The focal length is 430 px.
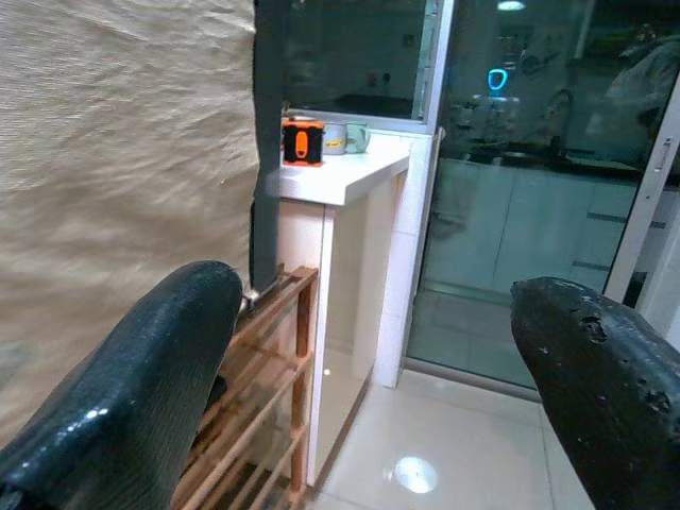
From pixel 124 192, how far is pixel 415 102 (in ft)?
2.985

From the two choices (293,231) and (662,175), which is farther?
(662,175)

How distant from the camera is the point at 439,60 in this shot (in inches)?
41.88

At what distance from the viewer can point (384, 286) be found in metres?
1.152

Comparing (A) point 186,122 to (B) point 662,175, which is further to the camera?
(B) point 662,175

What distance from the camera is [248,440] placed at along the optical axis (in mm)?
656

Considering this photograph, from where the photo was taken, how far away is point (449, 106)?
1.143 metres

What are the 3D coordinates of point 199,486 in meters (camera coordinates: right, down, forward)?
(-0.184, 0.306, 0.558)

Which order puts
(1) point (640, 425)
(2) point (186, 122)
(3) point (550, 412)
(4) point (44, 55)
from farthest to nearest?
(2) point (186, 122)
(4) point (44, 55)
(3) point (550, 412)
(1) point (640, 425)

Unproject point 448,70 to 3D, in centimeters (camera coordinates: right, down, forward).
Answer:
(28.3, -47.1, 111.9)

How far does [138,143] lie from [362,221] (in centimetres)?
57.7

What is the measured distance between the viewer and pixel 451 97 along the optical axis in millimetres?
1137

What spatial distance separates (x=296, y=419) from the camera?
2.809 ft

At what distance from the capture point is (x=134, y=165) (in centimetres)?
36.3

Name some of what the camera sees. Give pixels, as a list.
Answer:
- glass door (531, 214)

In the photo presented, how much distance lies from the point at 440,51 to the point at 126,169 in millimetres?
925

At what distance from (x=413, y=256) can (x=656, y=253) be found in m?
0.593

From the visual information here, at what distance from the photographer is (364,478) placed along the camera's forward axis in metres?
1.007
